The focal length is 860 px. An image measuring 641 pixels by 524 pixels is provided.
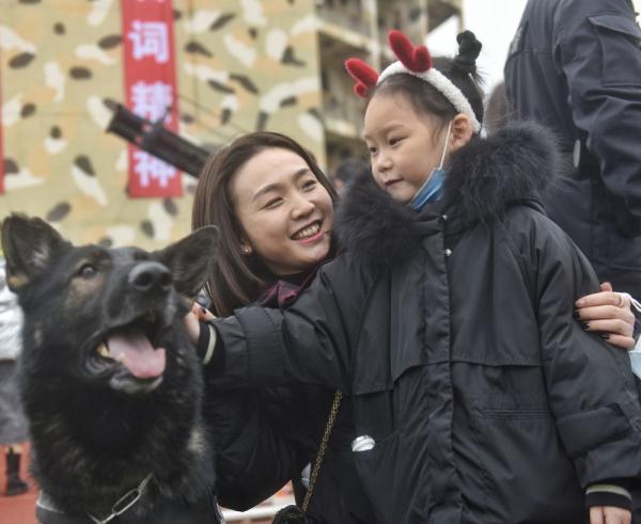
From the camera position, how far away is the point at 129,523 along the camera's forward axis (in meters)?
2.36

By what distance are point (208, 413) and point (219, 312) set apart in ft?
1.51

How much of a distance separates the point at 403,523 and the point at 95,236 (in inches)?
567

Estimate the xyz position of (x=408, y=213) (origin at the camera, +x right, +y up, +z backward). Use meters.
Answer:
(0.28, 0.15, -2.68)

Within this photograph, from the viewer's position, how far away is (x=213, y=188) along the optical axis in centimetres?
328

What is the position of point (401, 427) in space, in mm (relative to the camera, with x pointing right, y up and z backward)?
(234, -481, -2482)

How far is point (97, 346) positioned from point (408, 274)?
94cm

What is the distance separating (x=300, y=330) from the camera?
2635 mm

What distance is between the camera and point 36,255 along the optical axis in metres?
2.55

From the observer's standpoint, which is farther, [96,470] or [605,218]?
[605,218]

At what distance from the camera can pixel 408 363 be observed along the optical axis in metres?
2.46

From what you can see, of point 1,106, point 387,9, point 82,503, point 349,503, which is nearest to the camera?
point 82,503

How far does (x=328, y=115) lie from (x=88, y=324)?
27707 millimetres

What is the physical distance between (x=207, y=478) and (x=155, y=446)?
0.21 metres

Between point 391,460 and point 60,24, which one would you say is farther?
point 60,24

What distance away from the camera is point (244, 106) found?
1738 cm

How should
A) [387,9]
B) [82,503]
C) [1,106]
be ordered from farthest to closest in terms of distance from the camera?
[387,9] > [1,106] > [82,503]

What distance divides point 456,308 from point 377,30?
31076 millimetres

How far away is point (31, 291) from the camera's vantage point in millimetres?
2535

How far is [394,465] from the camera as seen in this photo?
2.49 m

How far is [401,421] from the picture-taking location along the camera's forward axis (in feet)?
8.17

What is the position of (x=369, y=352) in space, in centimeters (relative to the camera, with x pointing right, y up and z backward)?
(15, -28, -262)

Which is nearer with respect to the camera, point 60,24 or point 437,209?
point 437,209
